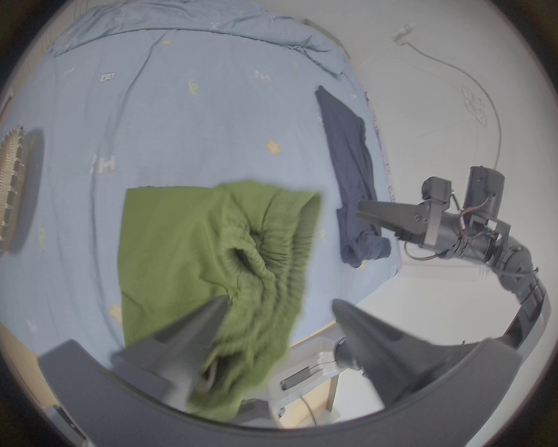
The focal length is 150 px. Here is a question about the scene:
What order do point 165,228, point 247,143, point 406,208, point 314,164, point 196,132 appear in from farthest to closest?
1. point 314,164
2. point 247,143
3. point 196,132
4. point 165,228
5. point 406,208

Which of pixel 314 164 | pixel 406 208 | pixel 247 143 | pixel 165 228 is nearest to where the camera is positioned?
pixel 406 208

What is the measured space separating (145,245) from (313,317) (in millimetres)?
384

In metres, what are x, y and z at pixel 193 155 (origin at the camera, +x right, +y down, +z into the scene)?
(-0.149, -0.120, 0.230)

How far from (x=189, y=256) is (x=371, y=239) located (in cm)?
50.2

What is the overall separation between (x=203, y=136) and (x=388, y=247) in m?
0.663

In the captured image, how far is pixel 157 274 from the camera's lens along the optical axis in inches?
7.03

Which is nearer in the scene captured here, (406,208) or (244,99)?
(406,208)

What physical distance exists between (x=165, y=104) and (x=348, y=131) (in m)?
0.558

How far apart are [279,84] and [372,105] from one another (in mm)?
714

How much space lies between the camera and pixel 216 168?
0.819ft

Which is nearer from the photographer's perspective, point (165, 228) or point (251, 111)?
point (165, 228)

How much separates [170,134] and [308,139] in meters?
0.329

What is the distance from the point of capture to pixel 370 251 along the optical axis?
17.15 inches

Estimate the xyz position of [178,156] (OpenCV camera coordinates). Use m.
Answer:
(-0.172, -0.115, 0.216)

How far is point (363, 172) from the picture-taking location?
0.479 m

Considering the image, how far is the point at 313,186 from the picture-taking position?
14.32 inches

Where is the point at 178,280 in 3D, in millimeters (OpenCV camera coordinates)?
(-149, 86, 191)

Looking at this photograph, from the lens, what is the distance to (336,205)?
0.400 meters

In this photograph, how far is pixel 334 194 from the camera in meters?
0.401

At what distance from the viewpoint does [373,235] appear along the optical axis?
461 mm

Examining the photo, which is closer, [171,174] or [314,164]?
[171,174]

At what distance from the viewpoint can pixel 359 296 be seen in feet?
1.438
